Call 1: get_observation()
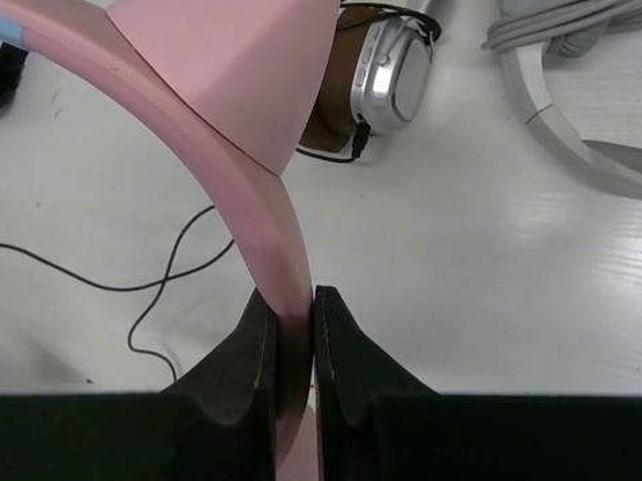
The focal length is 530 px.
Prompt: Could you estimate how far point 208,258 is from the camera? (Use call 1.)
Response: 43.3 centimetres

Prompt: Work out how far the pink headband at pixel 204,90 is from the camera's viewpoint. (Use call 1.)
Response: 9.9 centimetres

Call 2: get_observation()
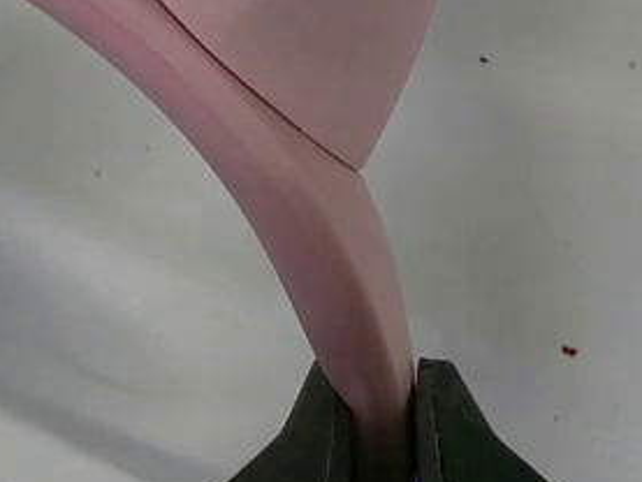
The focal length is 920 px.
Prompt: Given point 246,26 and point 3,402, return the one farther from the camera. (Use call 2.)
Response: Point 3,402

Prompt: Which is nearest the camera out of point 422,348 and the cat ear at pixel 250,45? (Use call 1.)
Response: The cat ear at pixel 250,45

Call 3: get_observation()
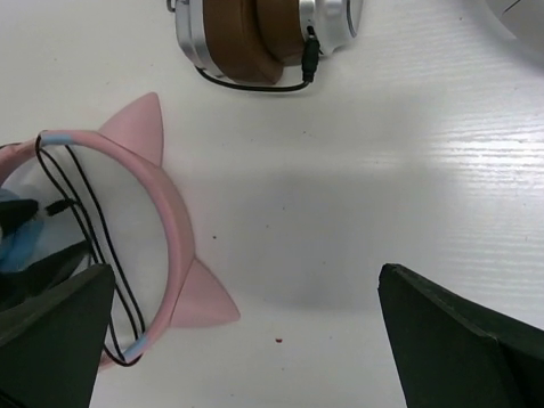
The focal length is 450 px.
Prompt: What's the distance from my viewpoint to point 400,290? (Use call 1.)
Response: 36.2 centimetres

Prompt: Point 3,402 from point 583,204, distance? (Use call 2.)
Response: 23.1 centimetres

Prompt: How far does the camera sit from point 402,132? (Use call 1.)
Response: 35.7 centimetres

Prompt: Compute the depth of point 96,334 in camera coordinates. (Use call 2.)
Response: 32.7 centimetres

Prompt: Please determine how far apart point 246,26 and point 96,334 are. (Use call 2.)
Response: 24.1 centimetres

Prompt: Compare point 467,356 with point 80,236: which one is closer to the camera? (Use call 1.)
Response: Point 467,356

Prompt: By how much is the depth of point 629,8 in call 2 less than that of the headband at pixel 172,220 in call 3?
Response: 7.5 centimetres

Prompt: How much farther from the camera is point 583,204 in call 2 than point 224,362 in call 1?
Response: 15.3 centimetres

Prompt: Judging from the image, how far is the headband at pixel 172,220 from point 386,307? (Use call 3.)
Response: 19.1 centimetres

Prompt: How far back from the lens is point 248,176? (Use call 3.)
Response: 30.2 centimetres

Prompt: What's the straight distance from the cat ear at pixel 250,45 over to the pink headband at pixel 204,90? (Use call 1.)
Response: 1.3 centimetres

